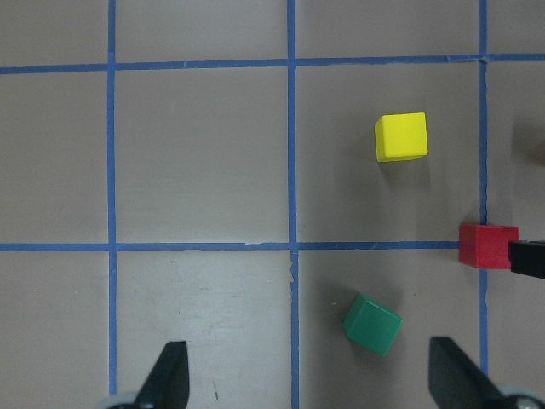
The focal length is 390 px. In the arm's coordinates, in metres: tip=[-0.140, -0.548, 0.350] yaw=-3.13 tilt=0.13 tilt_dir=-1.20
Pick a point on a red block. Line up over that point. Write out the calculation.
Red block: pixel (483, 243)
Where the gripper would land: (297, 253)
Offset right in the image ≈ 0.213 m
Offset up in the image ≈ 0.016 m
Image right, in the arm's axes = (cos(yaw), sin(yaw)) = (cos(-3.13), sin(-3.13)) = (-1.000, -0.012)
Image up, in the arm's axes = (-sin(yaw), cos(yaw)) = (0.012, -1.000)
Move = offset right × image right + offset up × image up = 0.213 × (-1.000, -0.012) + 0.016 × (0.012, -1.000) = (-0.213, -0.019) m
Target = tip + move = (-0.140, -0.548) + (-0.213, -0.019) = (-0.353, -0.567) m
Length of the move = √((-0.213)² + (-0.019)²) = 0.214 m
Already lined up (within 0.02 m)? 0.214 ≥ 0.02, so no
